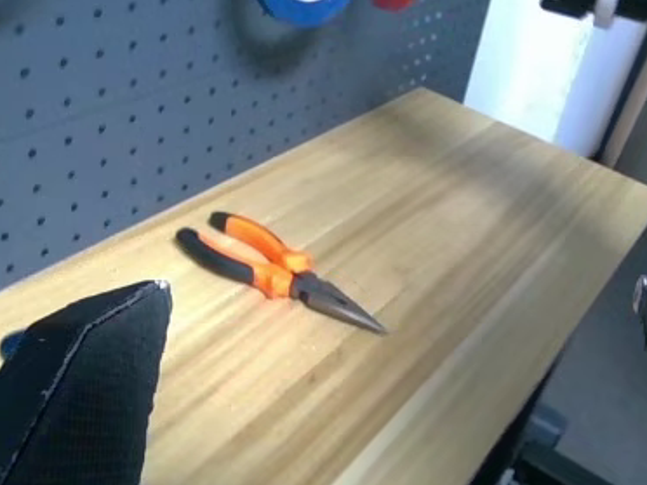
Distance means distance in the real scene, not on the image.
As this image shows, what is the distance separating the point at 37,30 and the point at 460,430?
31.8 cm

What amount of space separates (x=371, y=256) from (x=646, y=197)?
1.060 feet

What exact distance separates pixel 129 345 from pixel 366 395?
0.328m

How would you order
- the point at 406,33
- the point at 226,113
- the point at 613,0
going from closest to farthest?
the point at 613,0 → the point at 226,113 → the point at 406,33

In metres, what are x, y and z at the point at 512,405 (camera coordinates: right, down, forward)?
(0.115, 0.100, 0.414)

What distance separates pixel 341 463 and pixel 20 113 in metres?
0.257

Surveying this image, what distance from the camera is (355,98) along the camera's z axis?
669mm

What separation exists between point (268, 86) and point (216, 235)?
133 millimetres

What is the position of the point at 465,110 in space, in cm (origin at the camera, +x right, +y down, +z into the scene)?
(15.4, -14.5, 74.3)

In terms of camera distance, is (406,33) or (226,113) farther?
(406,33)

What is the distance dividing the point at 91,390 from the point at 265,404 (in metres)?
0.319

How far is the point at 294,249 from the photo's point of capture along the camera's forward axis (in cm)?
50.0

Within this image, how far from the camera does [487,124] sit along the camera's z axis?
72.6cm

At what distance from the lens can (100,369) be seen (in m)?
0.078

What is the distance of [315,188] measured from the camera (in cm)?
56.8

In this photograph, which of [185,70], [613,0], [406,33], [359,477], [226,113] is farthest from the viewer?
[406,33]

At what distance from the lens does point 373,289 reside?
1.571ft

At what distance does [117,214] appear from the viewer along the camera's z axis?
477 mm

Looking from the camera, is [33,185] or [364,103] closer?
[33,185]

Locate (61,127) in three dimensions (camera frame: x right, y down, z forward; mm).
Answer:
(-153, -67, 403)

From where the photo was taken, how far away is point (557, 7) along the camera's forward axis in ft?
1.430

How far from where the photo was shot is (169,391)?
15.06 inches

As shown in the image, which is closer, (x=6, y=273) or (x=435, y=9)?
(x=6, y=273)
